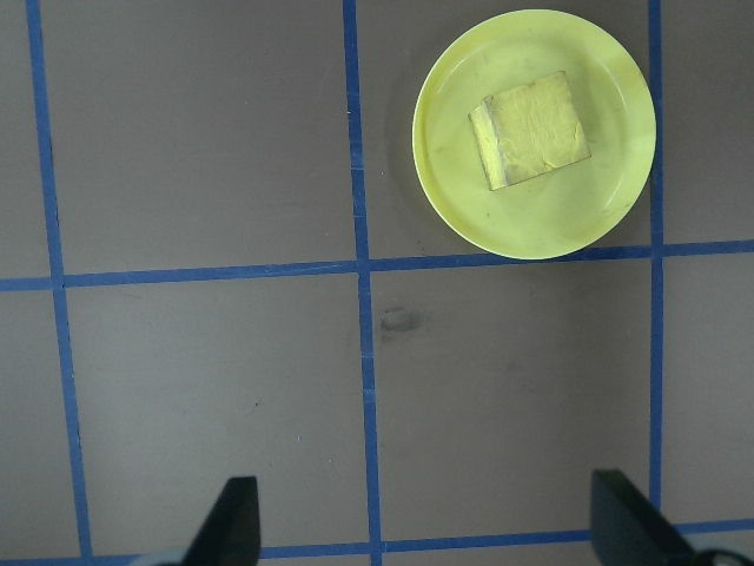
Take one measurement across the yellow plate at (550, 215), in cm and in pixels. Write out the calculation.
Actual size ≈ 18.6 cm
Opposite edges: (412, 134), (654, 134)
Size in the image = 654 − 412 = 242 px
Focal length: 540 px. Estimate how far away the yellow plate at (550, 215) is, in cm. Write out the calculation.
Distance = focal length × actual size / size in the image = 540 × 18.6 / 242 = 41.5 cm
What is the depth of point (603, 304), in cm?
44.5
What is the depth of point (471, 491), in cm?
45.9
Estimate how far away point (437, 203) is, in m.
0.421
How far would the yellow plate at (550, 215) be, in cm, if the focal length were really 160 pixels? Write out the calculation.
Distance = focal length × actual size / size in the image = 160 × 18.6 / 242 = 12.3 cm
